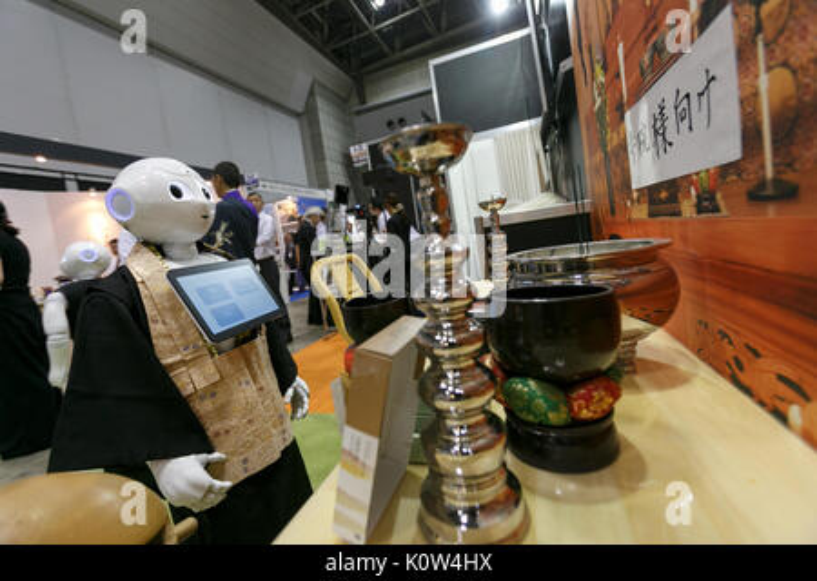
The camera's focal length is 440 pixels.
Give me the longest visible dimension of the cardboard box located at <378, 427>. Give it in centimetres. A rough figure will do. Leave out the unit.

23

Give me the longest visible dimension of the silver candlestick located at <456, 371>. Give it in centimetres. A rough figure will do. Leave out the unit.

43

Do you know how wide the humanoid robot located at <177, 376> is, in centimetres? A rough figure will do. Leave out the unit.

42

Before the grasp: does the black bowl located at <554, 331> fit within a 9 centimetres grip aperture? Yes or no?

no

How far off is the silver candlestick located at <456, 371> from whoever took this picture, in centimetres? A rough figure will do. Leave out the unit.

47

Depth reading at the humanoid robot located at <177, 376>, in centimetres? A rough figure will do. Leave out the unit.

86

